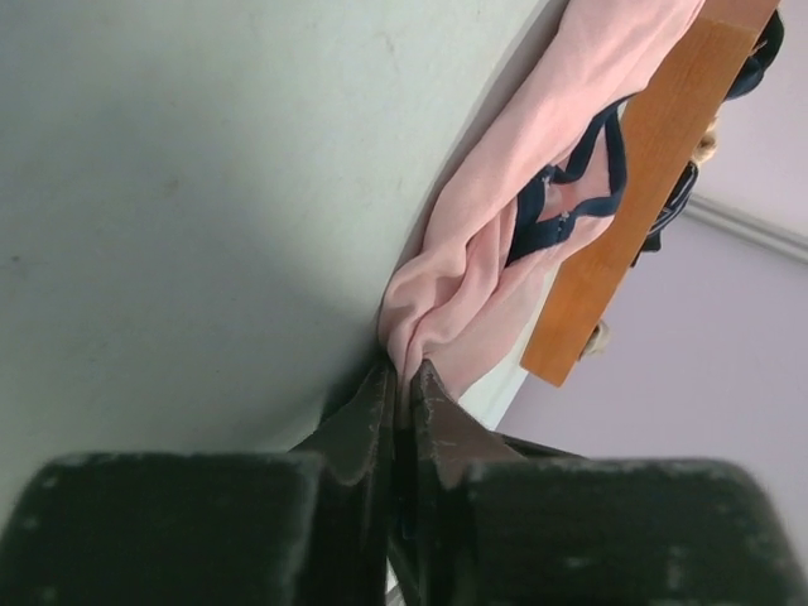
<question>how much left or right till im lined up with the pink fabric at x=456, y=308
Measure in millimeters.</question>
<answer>right by 15</answer>
